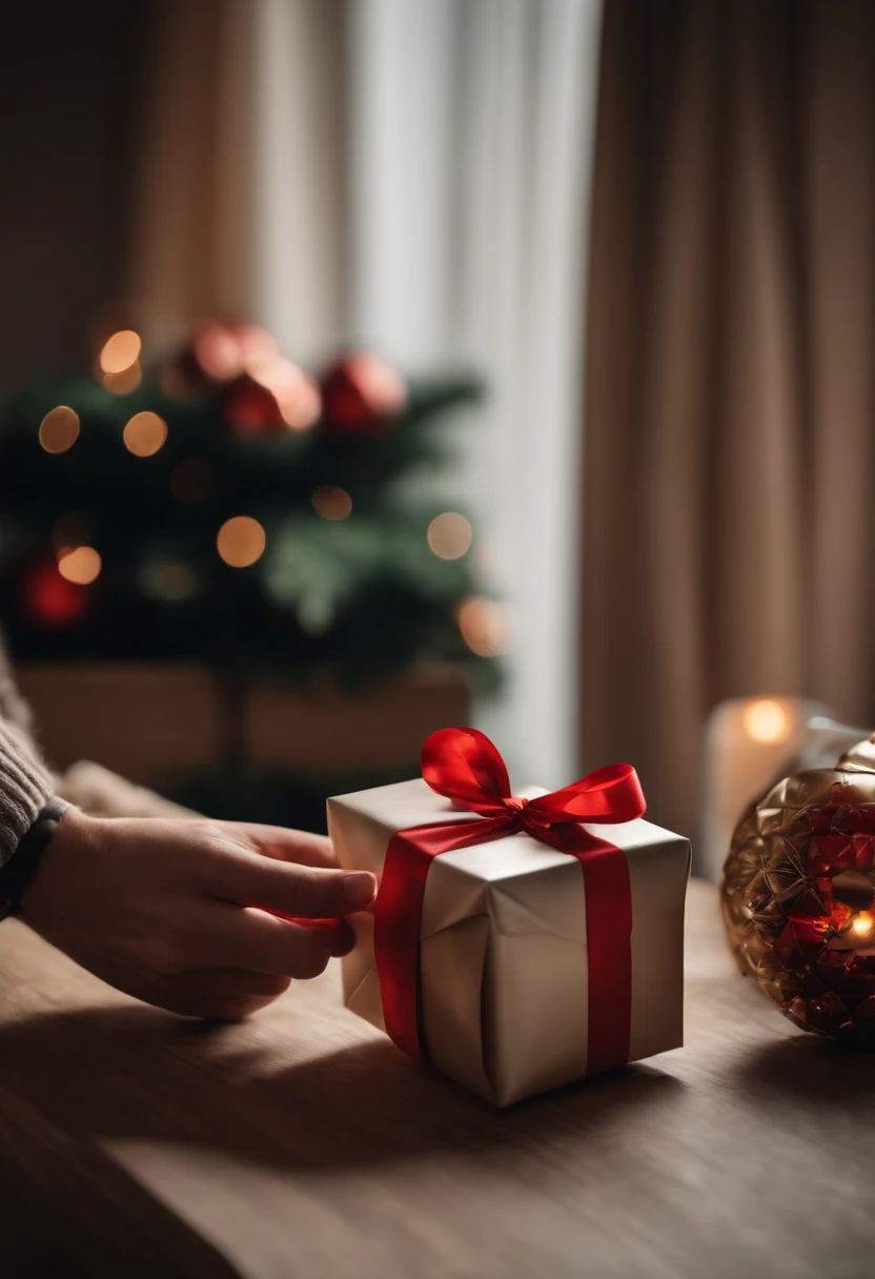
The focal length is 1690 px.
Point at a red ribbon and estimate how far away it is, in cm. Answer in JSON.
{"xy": [502, 817], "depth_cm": 64.8}
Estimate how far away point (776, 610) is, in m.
1.620
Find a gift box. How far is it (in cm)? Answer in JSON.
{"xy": [514, 921], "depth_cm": 59.7}
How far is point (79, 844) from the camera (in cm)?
67.3
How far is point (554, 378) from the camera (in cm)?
195.5
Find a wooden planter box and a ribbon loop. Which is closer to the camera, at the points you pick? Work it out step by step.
Wooden planter box: at (232, 721), depth: about 155.1 cm
Ribbon loop: at (466, 769), depth: about 66.2 cm
Comparison: 66.2 < 155.1
Closer: ribbon loop
